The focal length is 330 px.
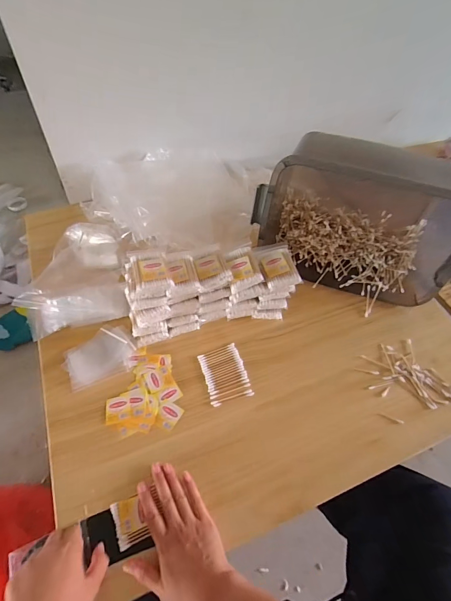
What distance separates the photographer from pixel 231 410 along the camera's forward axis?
0.554m

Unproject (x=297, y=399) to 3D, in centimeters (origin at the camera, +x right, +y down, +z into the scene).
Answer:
(12.8, 17.5, 58.5)

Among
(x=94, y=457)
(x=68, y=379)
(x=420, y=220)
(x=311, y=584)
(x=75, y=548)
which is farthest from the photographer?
(x=311, y=584)

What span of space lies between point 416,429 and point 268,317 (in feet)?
1.065

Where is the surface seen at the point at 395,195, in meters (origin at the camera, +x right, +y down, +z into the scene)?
(0.404, -0.251, 0.788)

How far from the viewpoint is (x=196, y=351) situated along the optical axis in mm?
613

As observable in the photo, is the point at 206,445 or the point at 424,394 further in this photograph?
the point at 424,394

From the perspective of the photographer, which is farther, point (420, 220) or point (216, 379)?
point (420, 220)

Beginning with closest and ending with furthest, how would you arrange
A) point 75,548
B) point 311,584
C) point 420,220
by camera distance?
point 75,548
point 420,220
point 311,584

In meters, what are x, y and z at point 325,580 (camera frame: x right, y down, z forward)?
(0.259, 0.729, 0.861)

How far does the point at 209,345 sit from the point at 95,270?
0.279 meters

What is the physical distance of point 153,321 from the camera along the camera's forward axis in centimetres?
57.2

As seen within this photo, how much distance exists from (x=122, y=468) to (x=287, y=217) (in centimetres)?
60.1

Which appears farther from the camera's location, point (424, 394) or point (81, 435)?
point (424, 394)

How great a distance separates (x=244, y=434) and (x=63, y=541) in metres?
0.275

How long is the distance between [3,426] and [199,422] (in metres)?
0.828

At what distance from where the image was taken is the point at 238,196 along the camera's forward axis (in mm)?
828

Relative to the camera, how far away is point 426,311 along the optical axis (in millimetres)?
685

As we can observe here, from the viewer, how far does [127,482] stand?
48.9cm

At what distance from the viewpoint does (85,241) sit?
70.3 cm

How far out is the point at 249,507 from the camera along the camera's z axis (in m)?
0.486

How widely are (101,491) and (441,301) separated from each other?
0.781 m

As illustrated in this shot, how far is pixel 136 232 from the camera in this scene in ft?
2.175
